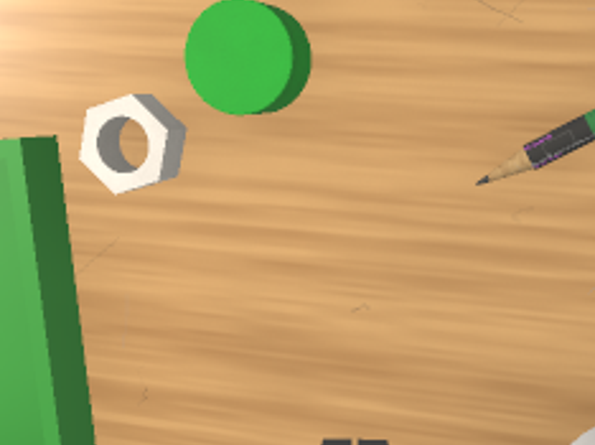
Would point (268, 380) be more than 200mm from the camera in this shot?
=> Yes.
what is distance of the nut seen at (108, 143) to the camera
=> 341mm.
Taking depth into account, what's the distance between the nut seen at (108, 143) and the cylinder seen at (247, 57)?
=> 69mm.
